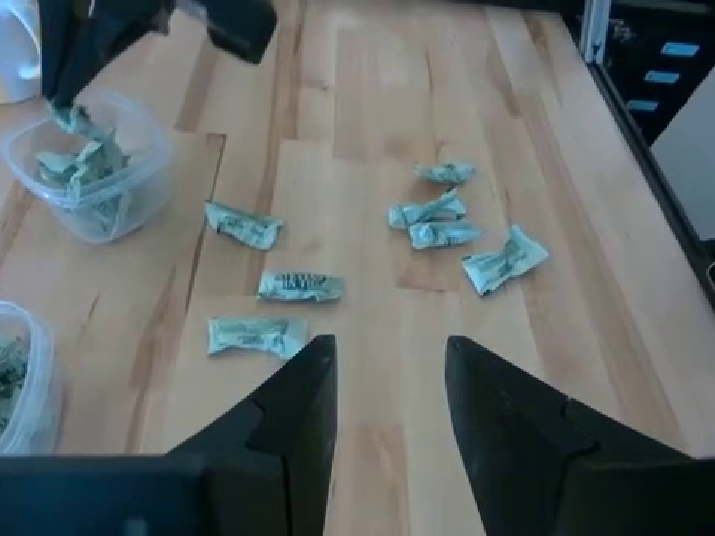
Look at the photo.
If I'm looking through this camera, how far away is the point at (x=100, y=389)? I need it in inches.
10.2 inches

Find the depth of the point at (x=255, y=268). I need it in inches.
12.5 inches

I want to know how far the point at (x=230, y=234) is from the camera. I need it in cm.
33.1 centimeters

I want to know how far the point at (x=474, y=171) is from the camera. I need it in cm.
39.1 centimeters

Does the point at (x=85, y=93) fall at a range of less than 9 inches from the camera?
nope

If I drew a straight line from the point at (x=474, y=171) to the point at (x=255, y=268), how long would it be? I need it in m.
0.194 meters

